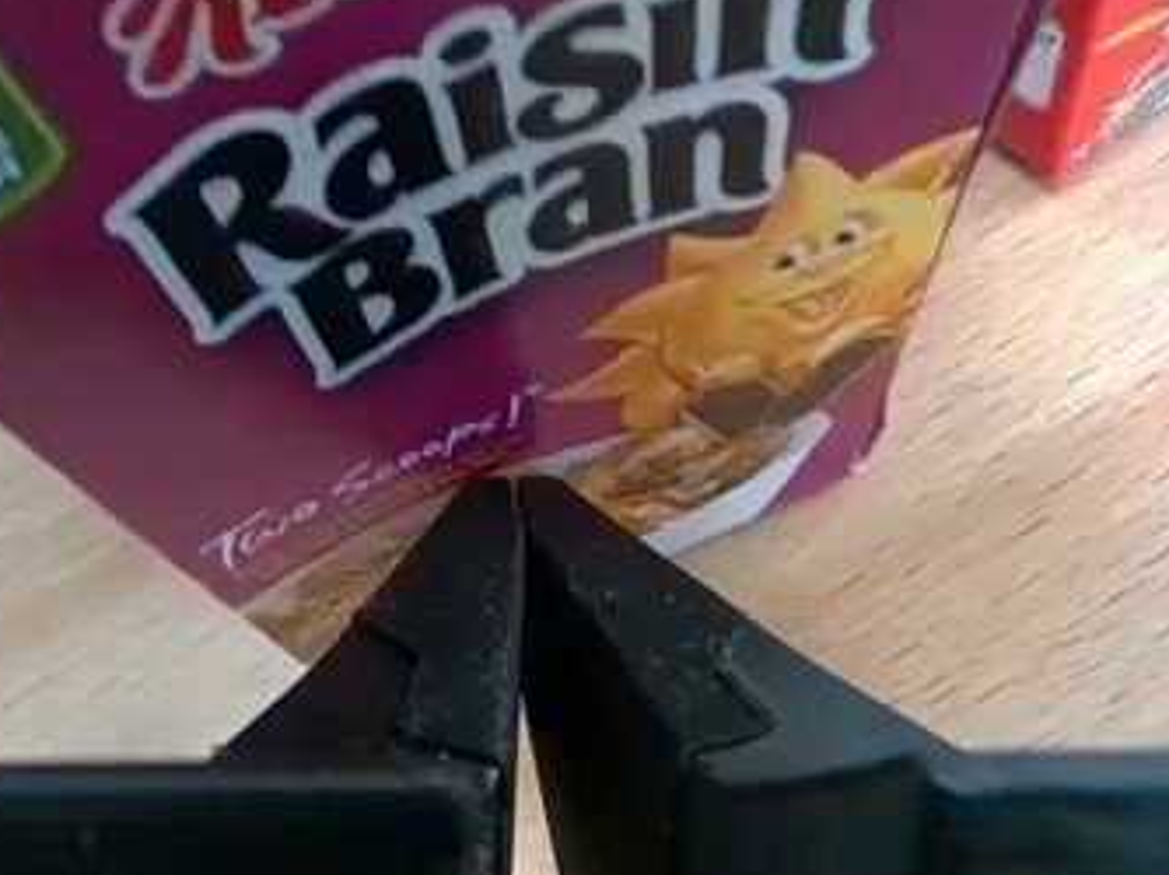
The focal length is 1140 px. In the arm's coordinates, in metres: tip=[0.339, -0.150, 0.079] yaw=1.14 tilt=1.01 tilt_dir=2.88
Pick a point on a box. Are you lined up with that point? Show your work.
Box: at (397, 113)
Going straight down, the gripper lands at: (527, 520)
Error right in the picture ≈ 0.003 m
Error up in the picture ≈ 0.001 m
Picture right, in the arm's axes = (cos(yaw), sin(yaw)) = (cos(1.14), sin(1.14)) = (0.418, 0.909)
Picture up, in the arm's axes = (-sin(yaw), cos(yaw)) = (-0.909, 0.418)
Move = error right × picture right + error up × picture up = 0.003 × (0.418, 0.909) + 0.001 × (-0.909, 0.418) = (0.000, 0.003) m
Goal = tip + move = (0.339, -0.150) + (0.000, 0.003) = (0.339, -0.147) m
Length of the move = √(0.000² + 0.003²) = 0.003 m
Lined up (within 0.02 m)? 0.003 < 0.02, so yes
